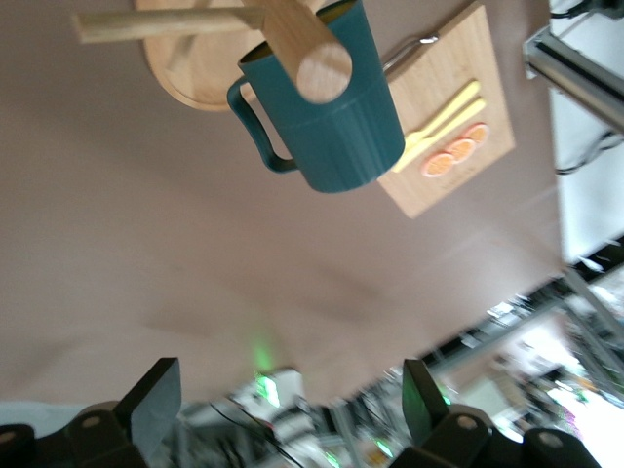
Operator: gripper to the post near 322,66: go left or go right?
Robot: right
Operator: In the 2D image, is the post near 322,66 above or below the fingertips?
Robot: above
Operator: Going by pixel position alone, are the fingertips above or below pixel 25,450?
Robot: above
